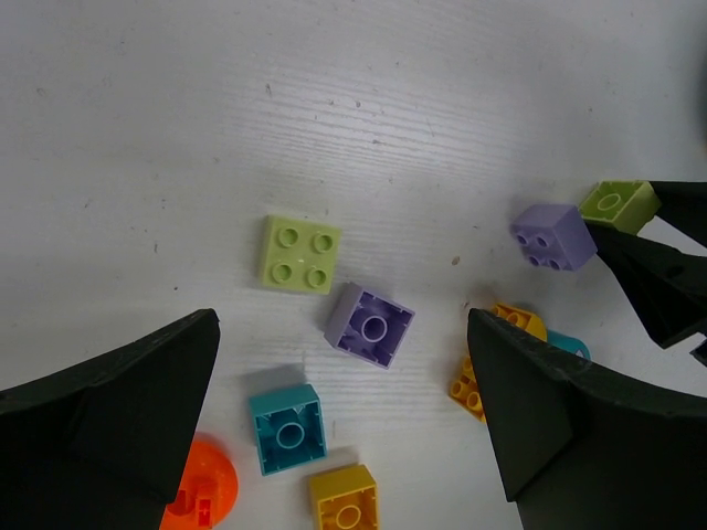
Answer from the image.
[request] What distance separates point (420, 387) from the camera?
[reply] 9.7 in
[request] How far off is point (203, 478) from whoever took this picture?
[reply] 7.7 in
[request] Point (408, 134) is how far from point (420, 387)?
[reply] 5.5 in
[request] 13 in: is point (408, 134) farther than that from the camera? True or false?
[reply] false
